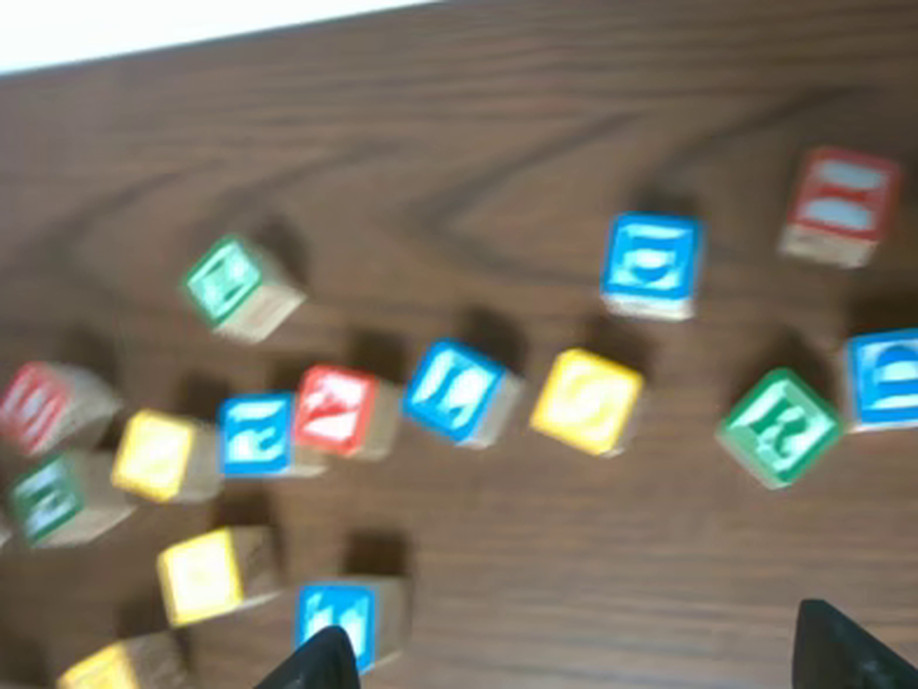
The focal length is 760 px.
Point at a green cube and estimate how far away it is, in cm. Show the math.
Position in the image: (778, 432)
Endpoints: (744, 465), (815, 394)
Size in pixels = sqrt((815 - 744)^2 + (465 - 394)^2) = 100 px
True size: about 3.4 cm
Depth = focal length * true size / size in pixels = 760 * 3.4 / 100 = 25.8 cm
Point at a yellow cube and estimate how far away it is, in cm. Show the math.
Position in the image: (591, 394)
Endpoints: (547, 385), (629, 420)
Size in pixels = sqrt((629 - 547)^2 + (420 - 385)^2) = 89 px
True size: about 3.2 cm
Depth = focal length * true size / size in pixels = 760 * 3.2 / 89 = 27.3 cm
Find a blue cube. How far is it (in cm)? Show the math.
Position in the image: (898, 362)
Endpoints: (895, 331), (908, 426)
Size in pixels = sqrt((908 - 895)^2 + (426 - 331)^2) = 96 px
True size: about 3.2 cm
Depth = focal length * true size / size in pixels = 760 * 3.2 / 96 = 25.3 cm
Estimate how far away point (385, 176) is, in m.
0.335
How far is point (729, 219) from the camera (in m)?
0.299
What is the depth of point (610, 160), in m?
0.313
